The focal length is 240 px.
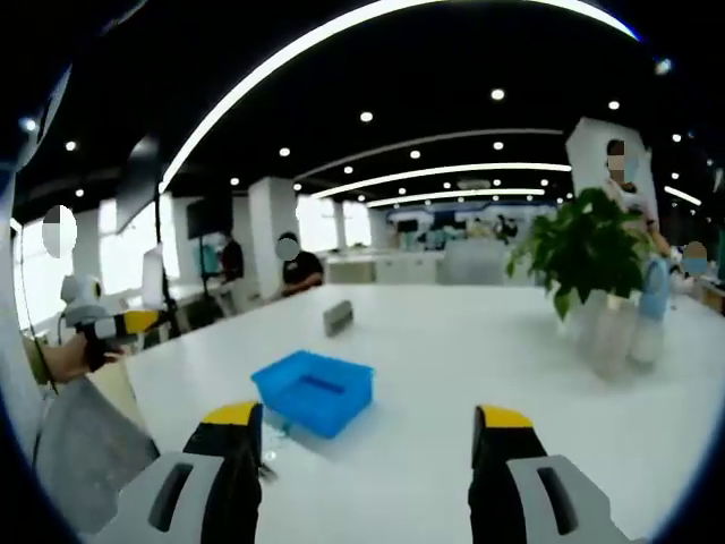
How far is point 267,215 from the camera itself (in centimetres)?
365.9

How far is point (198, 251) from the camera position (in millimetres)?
1625

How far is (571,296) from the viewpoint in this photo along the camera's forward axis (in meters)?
0.345

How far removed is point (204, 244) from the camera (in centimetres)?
165.7

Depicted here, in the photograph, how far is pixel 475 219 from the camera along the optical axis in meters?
4.753

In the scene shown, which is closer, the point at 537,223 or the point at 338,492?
the point at 338,492

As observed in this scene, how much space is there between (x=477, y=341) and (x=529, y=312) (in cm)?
28.1

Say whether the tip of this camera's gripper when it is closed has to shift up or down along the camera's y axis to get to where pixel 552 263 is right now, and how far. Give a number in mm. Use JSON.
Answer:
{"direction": "up", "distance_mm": 113}

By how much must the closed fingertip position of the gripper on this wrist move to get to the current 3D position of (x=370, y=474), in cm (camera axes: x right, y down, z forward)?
(0.1, 13.9, 7.6)

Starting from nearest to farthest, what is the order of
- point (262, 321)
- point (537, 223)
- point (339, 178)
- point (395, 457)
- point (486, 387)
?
point (395, 457) < point (486, 387) < point (537, 223) < point (262, 321) < point (339, 178)

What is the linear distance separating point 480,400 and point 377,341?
0.991ft

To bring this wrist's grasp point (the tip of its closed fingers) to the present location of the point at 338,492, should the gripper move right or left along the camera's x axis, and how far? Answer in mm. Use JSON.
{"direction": "left", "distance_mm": 33}

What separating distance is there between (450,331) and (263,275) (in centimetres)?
399.9

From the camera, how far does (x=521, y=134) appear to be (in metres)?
2.804

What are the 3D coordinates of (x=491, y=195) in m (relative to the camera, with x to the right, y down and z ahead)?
(2.768, -2.062, 4.481)

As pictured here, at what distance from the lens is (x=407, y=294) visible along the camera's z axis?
1017 millimetres

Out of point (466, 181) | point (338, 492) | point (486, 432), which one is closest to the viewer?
point (486, 432)

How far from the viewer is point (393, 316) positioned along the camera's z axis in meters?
0.741

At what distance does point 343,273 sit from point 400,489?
372.7 cm

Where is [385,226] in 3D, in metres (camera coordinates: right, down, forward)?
(0.478, -1.517, 5.647)

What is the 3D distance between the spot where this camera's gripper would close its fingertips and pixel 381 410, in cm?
22.2

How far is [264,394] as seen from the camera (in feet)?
1.053

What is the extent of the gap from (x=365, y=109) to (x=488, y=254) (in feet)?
8.289

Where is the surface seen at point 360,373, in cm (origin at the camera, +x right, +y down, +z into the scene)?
(-0.8, 13.0, 34.9)

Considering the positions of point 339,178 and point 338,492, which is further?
point 339,178

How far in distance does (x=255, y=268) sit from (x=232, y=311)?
88.69 inches
